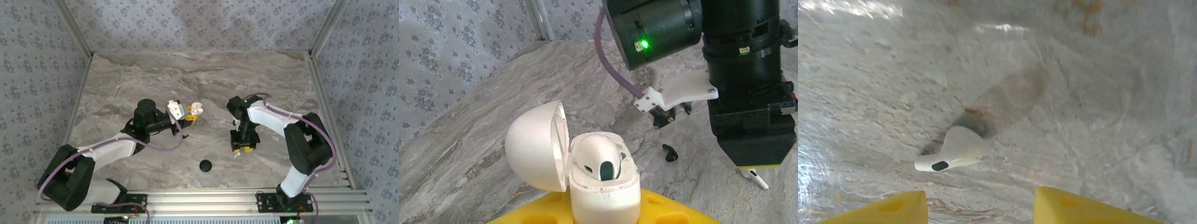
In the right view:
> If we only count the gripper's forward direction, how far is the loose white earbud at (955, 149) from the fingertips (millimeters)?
Around 20 mm forward.
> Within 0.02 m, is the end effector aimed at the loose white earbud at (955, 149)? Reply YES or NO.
YES
